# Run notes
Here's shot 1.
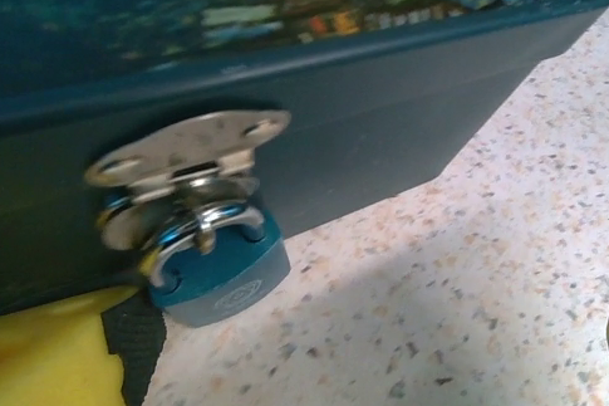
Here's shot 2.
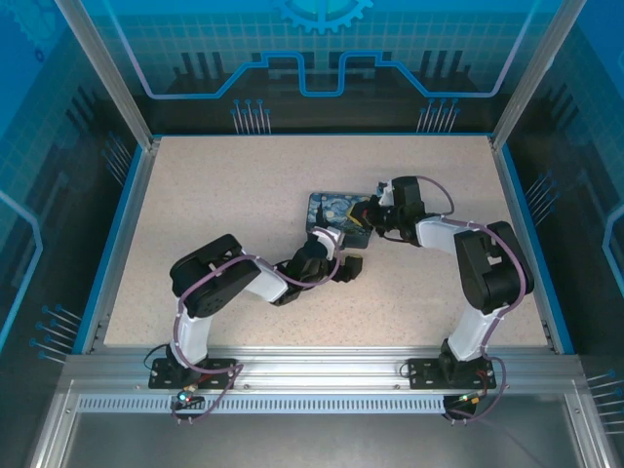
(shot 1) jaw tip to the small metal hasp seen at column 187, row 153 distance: 0.052m.
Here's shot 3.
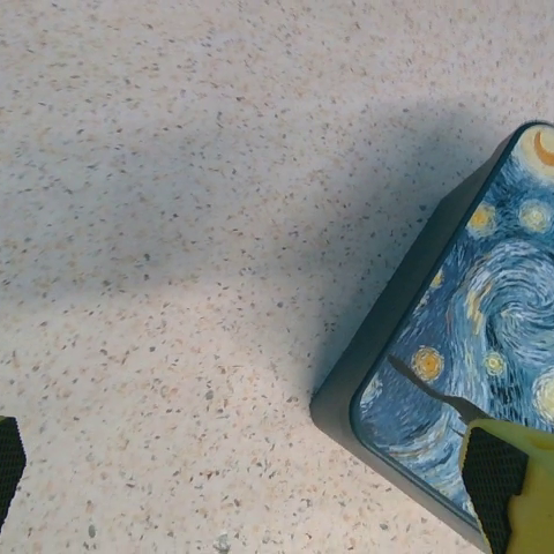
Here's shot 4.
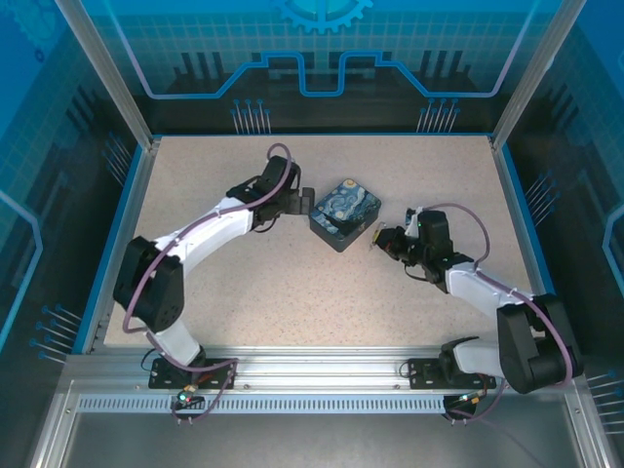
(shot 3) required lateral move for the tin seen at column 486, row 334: Right.
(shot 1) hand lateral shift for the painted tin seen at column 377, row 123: 0.001m to the left.
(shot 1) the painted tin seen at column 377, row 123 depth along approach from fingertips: 0.013m.
